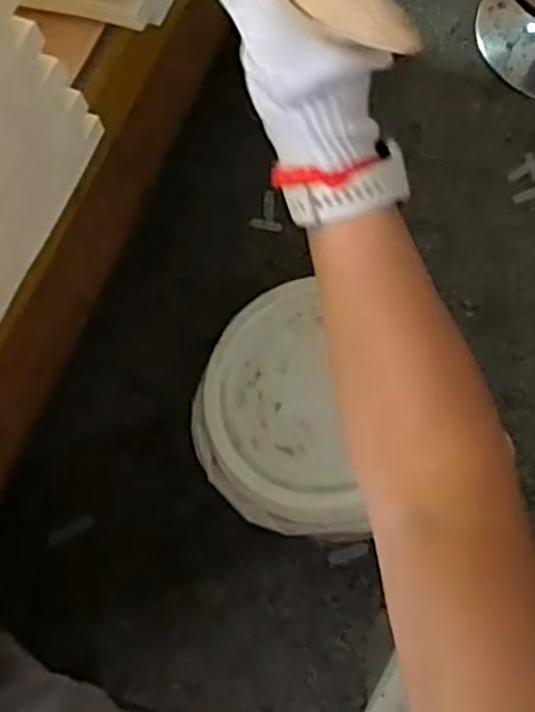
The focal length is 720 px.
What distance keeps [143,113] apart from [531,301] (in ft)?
2.44

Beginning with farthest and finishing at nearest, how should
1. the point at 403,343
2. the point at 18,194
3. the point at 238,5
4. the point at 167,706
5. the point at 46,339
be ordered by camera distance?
the point at 167,706 > the point at 46,339 > the point at 18,194 > the point at 403,343 > the point at 238,5

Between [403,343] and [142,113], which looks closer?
[403,343]

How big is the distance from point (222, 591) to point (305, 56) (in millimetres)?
970

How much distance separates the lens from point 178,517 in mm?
1164

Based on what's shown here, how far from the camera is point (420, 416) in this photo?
348mm

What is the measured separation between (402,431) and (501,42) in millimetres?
1257

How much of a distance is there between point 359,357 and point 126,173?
46.1cm

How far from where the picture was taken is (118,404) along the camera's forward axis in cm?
119.6

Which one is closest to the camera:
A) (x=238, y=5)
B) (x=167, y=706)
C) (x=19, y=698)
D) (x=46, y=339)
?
(x=238, y=5)

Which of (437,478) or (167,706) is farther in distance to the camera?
(167,706)

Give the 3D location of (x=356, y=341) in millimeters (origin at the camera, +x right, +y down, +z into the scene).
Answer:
(45, -8, 357)

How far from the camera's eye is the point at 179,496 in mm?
1164

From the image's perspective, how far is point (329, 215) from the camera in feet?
1.12

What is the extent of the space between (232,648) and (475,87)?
105.5 cm

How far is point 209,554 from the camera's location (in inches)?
45.28

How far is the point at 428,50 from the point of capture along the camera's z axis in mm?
1329

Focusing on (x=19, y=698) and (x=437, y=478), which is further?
(x=19, y=698)

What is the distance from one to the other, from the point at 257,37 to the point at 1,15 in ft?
0.48

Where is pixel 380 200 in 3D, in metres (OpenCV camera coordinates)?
(0.054, -0.075, 0.337)

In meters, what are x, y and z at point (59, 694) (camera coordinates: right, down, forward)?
(-0.229, 0.378, 0.932)

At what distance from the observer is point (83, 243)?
0.71 metres

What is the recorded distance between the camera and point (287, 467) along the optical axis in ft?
2.44
